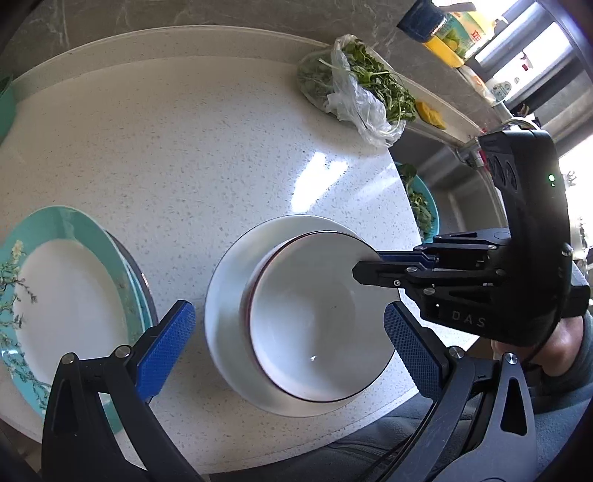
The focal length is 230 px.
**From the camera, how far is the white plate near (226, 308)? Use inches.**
5.8in

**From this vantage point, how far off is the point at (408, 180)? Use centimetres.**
63.7cm

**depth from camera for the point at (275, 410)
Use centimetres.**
13.8cm

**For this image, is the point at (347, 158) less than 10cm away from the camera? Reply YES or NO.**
NO

